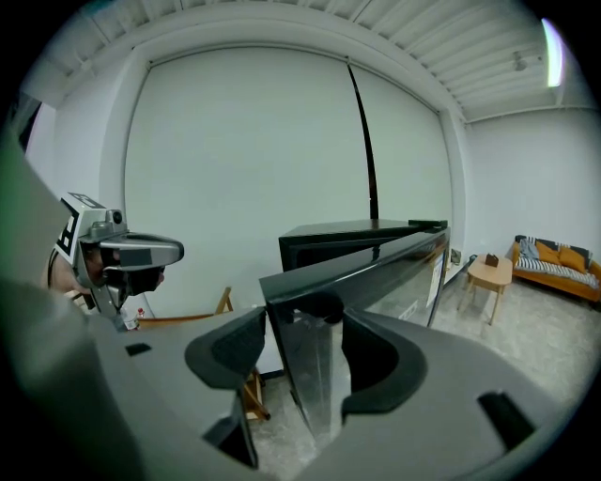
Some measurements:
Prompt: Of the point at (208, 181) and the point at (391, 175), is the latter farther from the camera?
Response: yes

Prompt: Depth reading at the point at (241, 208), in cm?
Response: 78.2 cm or so.

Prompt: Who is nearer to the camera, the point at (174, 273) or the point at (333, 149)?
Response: The point at (174, 273).

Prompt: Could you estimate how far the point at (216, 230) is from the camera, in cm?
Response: Roughly 75.4 cm from the viewpoint.

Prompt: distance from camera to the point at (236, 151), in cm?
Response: It's 71.5 cm away.

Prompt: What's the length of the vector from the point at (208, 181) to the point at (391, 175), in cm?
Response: roughly 137.9 cm

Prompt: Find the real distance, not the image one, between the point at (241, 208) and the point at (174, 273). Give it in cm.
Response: Just about 60.4 cm.

